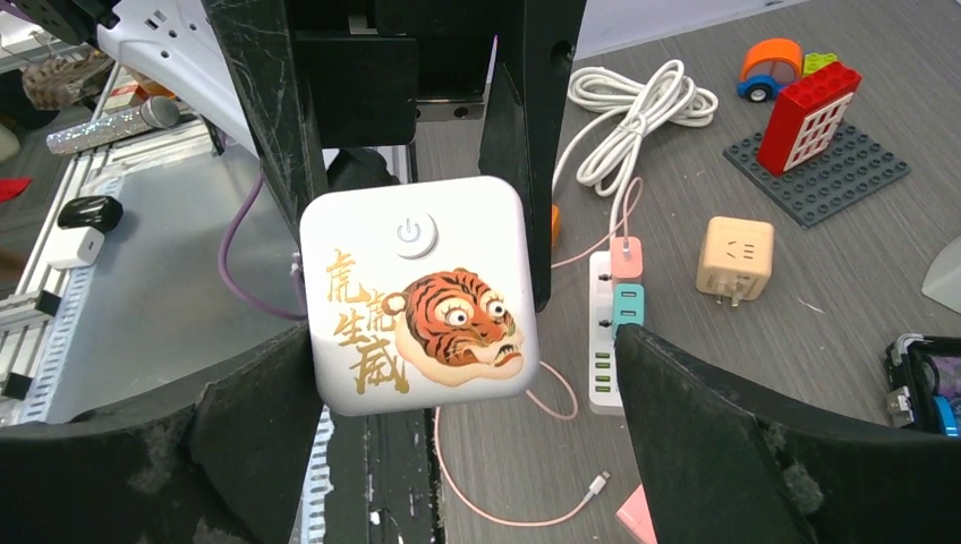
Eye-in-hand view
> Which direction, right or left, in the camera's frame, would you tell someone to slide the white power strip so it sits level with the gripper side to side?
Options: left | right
left
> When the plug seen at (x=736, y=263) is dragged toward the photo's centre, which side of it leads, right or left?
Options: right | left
left
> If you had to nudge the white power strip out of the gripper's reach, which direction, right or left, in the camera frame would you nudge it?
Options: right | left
right
